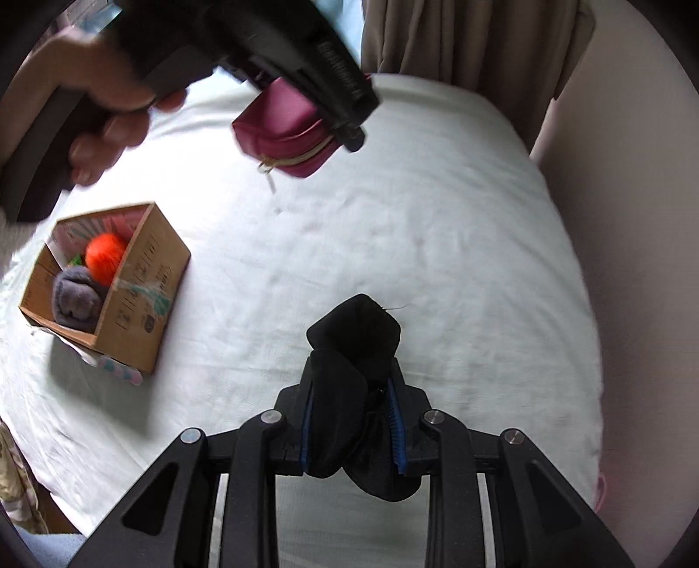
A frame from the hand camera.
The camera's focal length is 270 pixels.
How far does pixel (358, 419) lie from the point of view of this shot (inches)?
Around 3.3 in
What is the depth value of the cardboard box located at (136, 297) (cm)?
Around 19.1 cm
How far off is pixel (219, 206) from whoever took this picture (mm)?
Around 313 mm
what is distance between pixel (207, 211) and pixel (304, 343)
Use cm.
Around 23.0 cm
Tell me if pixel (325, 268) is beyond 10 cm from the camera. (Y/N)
Y
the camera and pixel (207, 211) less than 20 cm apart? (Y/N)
N
